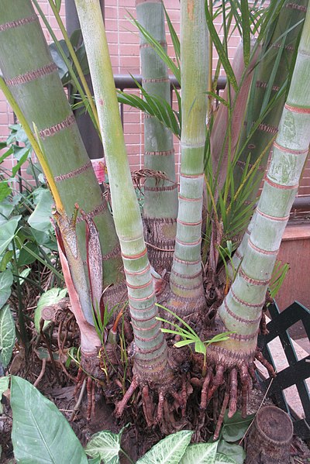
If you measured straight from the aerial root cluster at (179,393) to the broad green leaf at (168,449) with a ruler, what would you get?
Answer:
18.2 centimeters
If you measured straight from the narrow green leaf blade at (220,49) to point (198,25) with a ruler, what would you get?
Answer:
15.4 centimeters
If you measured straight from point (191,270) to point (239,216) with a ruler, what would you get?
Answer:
20.2 centimeters
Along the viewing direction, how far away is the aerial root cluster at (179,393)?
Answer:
134.0 centimeters
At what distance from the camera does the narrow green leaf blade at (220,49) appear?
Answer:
117.9 centimeters
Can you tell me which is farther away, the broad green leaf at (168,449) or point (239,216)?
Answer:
point (239,216)
